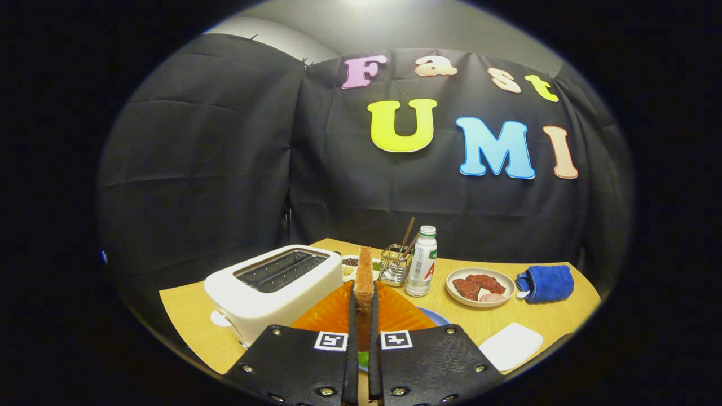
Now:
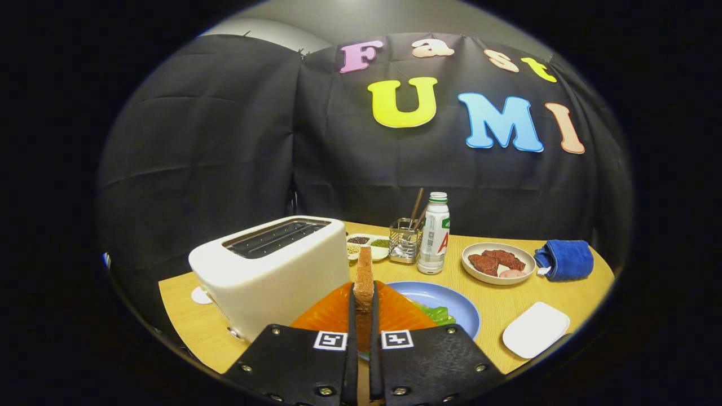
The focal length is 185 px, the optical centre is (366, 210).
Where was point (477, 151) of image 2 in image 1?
[469, 179]
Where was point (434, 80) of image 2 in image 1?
[434, 102]
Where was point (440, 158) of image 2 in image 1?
[433, 184]
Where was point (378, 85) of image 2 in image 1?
[378, 105]
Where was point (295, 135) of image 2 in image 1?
[293, 150]
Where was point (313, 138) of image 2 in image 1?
[311, 156]
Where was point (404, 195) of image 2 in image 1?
[397, 220]
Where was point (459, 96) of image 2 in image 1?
[457, 120]
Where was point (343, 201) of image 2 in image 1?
[336, 220]
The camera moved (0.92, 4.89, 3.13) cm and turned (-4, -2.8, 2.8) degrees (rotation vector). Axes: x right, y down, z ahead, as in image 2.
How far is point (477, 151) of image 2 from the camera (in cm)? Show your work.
In image 1: (469, 179)
Lens distortion: too large to triangulate
Depth ≈ 59.7 cm
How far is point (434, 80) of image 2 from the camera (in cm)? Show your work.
In image 1: (434, 102)
Lens distortion: too large to triangulate
Depth ≈ 58.4 cm
